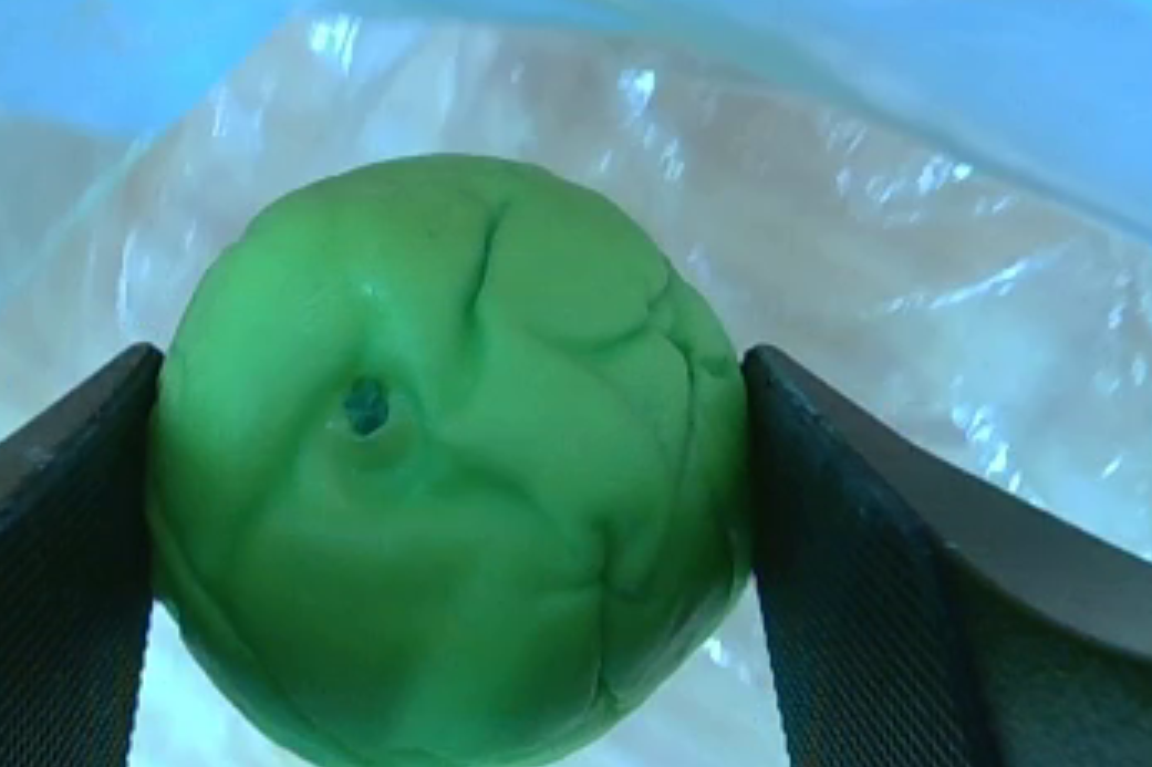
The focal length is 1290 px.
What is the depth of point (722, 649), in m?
0.232
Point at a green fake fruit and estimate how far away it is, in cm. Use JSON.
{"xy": [453, 506], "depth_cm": 11.2}
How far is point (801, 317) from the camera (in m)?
0.225
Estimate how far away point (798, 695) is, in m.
0.121
